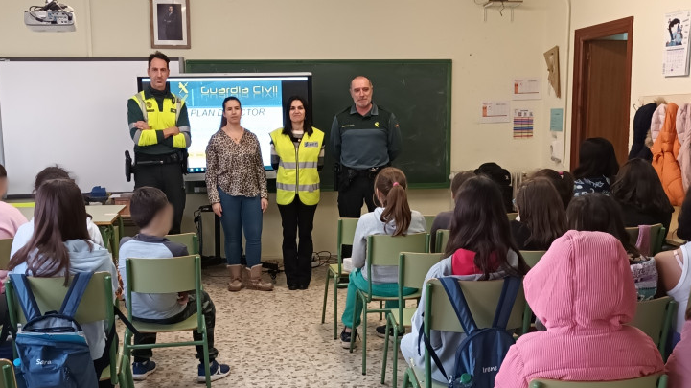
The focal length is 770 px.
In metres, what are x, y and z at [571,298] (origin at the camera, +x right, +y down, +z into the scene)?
(0.52, 0.24, 1.80)

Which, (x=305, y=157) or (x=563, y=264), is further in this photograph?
(x=305, y=157)

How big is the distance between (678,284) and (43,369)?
2175 millimetres

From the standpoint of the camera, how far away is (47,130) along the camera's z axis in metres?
6.69

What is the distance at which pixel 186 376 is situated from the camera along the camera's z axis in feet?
12.9

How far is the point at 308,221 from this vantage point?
6.27 meters

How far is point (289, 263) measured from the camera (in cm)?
615

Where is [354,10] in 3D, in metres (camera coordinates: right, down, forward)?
(0.07, -1.67, 7.14)

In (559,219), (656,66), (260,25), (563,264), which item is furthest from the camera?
(260,25)

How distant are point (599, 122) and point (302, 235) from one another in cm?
279

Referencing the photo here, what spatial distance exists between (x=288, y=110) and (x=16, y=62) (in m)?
2.36

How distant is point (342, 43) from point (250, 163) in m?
1.70

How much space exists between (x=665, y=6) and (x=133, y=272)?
4.30 m

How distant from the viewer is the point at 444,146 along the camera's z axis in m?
7.41

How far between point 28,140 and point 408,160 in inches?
135

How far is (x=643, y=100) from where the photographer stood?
233 inches

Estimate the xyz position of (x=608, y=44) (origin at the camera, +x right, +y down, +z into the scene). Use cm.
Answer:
(225, -128, 680)

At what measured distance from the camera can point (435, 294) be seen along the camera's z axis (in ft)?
8.53

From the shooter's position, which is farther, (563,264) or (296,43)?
(296,43)

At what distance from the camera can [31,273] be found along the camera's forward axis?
113 inches

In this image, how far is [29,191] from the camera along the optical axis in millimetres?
6734

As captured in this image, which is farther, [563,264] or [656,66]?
[656,66]

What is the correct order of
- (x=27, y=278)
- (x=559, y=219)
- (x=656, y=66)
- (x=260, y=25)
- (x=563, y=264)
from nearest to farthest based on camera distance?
(x=563, y=264) < (x=27, y=278) < (x=559, y=219) < (x=656, y=66) < (x=260, y=25)
